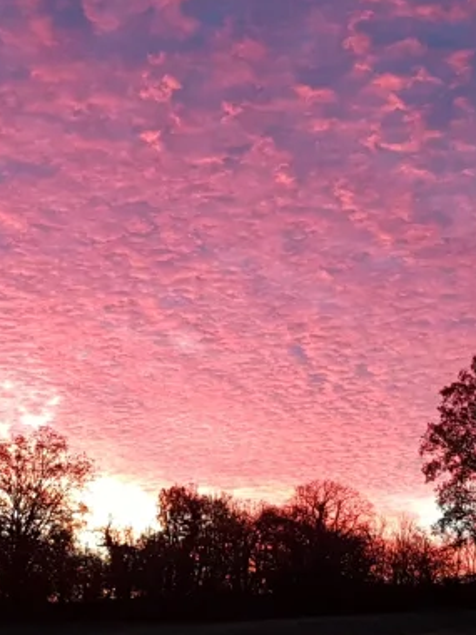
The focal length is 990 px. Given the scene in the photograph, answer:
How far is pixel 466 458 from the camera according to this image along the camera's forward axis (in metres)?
77.1

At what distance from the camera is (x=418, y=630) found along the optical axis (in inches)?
2236

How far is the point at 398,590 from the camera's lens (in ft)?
250

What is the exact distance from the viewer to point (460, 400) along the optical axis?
78.6 meters

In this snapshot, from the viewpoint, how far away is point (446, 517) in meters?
75.9
